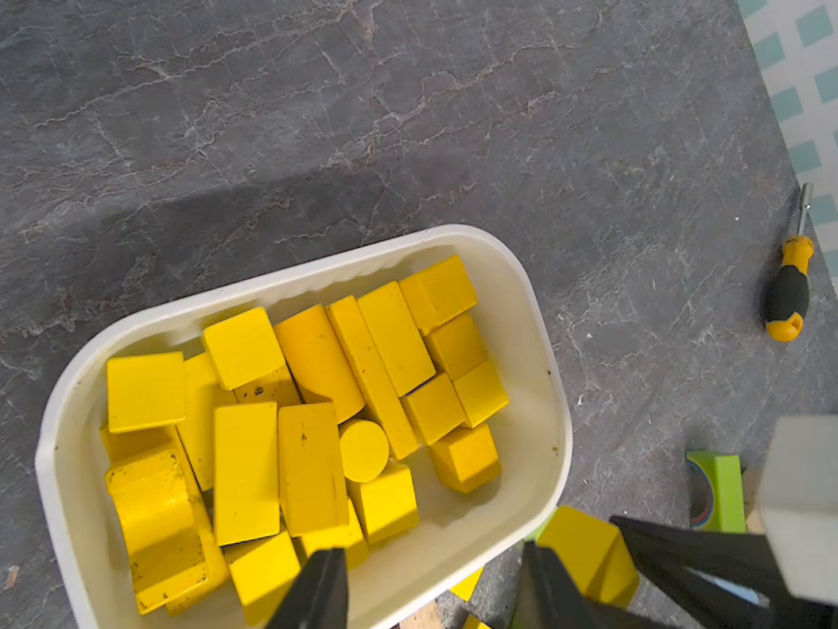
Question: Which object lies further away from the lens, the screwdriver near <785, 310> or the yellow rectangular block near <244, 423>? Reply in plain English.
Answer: Of the screwdriver near <785, 310> and the yellow rectangular block near <244, 423>, the more remote from the camera is the screwdriver.

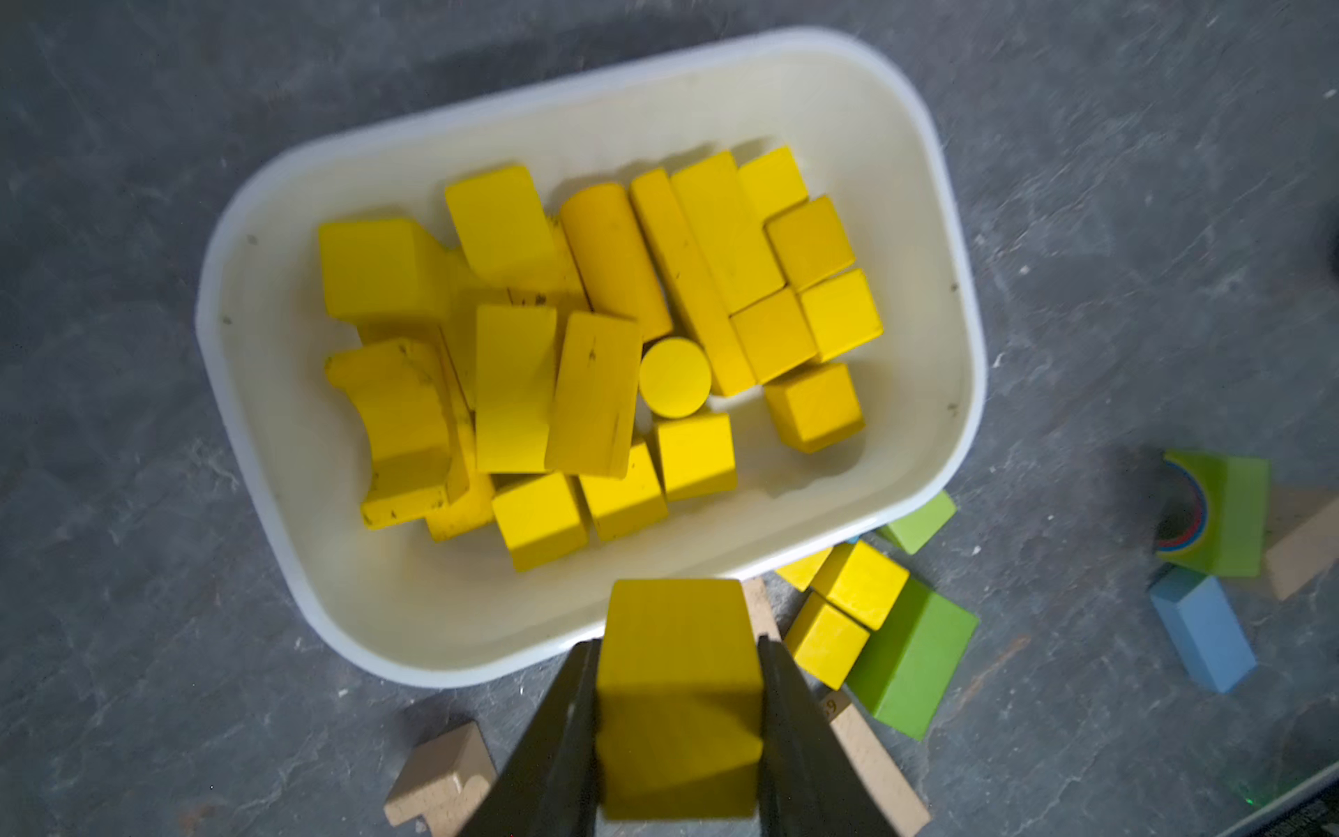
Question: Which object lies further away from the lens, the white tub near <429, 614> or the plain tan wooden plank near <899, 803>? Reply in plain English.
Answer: Of the white tub near <429, 614> and the plain tan wooden plank near <899, 803>, the more remote from the camera is the plain tan wooden plank.

